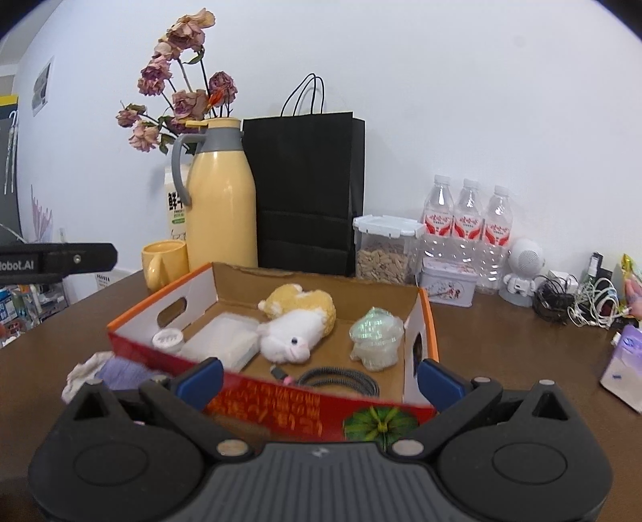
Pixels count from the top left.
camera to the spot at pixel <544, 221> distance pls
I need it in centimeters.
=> Around 49.6 centimeters.
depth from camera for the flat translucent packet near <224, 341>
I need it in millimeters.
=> About 312 millimeters from the camera.
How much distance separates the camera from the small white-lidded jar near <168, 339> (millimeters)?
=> Approximately 325 millimeters.
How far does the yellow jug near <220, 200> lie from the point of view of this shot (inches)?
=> 18.6 inches.
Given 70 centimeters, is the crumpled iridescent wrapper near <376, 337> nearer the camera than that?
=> Yep.
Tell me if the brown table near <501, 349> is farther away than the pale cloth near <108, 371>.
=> Yep.
